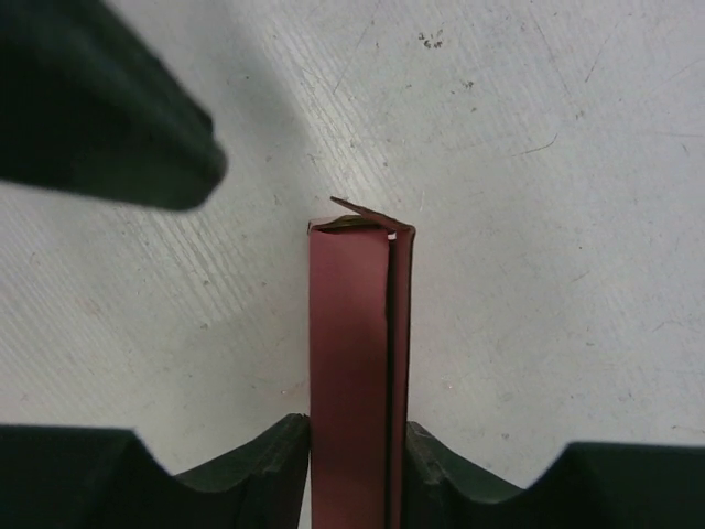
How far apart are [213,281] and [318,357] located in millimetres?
98

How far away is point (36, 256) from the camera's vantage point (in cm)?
18.9

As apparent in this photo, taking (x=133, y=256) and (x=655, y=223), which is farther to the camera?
(x=655, y=223)

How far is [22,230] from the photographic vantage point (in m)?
0.19

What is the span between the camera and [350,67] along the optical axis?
0.19m

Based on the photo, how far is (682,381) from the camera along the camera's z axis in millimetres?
228

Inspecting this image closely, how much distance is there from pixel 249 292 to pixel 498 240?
12.1cm

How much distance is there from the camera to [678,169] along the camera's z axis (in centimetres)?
21.5

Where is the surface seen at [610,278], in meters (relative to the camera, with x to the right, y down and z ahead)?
(0.132, 0.008, 0.218)

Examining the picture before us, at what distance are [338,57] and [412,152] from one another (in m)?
0.05

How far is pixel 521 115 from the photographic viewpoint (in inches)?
8.01

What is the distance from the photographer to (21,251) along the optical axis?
0.19 meters

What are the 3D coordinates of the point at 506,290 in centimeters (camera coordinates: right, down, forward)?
(7.7, 1.3, 21.3)

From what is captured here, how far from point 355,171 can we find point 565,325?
0.13m

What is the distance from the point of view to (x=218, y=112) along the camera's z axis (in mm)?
190

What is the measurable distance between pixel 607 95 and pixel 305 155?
14.8 cm

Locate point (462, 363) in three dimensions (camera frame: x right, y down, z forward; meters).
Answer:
(0.055, 0.050, 0.215)

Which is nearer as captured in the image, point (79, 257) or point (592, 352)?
point (79, 257)

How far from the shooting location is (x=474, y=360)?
215 millimetres

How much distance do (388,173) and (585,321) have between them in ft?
0.41

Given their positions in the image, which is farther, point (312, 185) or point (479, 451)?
point (479, 451)
